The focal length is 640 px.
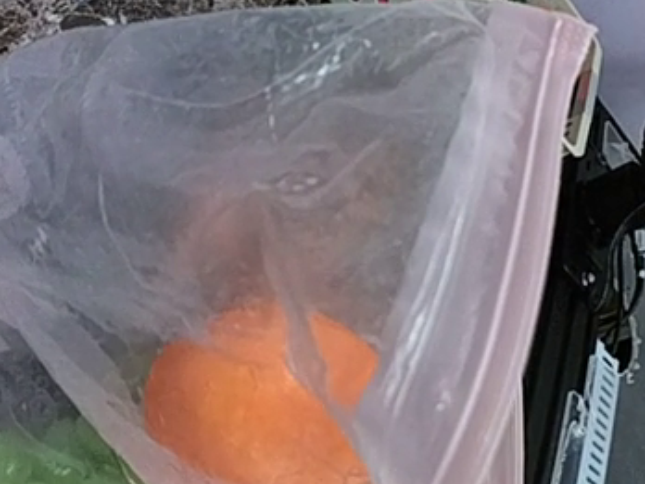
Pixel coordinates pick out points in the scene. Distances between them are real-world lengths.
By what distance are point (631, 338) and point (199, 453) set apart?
509 mm

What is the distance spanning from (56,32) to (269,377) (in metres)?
0.220

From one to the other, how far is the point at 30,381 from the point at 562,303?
41.3 cm

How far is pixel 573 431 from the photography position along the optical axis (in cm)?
44.8

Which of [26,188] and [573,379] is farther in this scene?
[573,379]

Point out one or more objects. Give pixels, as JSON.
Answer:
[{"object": "pink zipper", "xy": [523, 260]}]

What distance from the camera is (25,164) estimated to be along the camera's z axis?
0.848 ft

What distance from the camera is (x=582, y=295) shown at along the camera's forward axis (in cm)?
52.0

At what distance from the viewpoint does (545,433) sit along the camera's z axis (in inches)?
16.91

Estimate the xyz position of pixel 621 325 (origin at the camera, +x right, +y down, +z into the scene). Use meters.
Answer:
(0.278, 0.084, 0.549)

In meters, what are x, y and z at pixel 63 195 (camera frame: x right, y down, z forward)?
(-0.112, -0.018, 0.259)

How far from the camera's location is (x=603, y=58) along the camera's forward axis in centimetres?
67.9

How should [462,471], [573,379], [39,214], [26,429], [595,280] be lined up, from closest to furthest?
1. [462,471]
2. [26,429]
3. [39,214]
4. [573,379]
5. [595,280]

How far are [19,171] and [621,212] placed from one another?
0.485 metres

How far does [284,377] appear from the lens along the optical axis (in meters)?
0.171

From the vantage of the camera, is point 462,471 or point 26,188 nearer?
point 462,471

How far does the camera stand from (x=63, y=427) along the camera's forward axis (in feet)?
0.763

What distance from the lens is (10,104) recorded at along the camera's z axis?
0.855 feet
